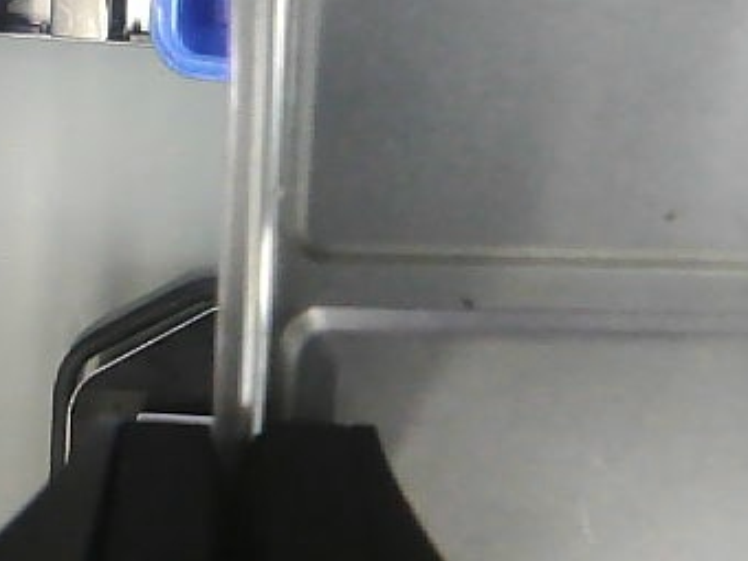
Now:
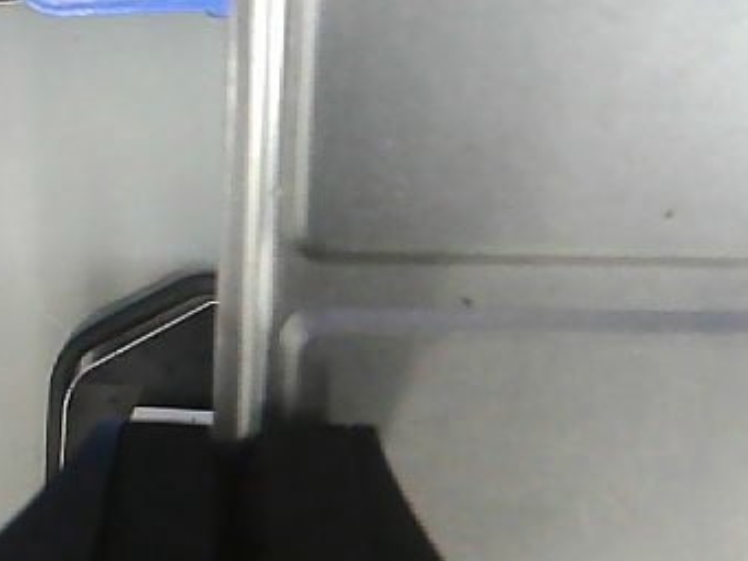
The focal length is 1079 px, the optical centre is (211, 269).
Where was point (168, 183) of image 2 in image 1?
[180, 188]
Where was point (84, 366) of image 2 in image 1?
[89, 370]
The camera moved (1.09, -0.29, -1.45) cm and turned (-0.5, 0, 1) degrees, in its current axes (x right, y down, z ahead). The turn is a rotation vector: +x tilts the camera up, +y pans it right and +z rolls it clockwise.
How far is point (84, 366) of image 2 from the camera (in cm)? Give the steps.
In image 1: (89, 370)
Lens distortion: small
With the camera's turn undone = (89, 370) rotated by (0.5, 0, -1) degrees = (91, 363)
Disparity in x = 91 - 84 = 7 px, too small to triangulate
Depth by eye ~ 95.9 cm
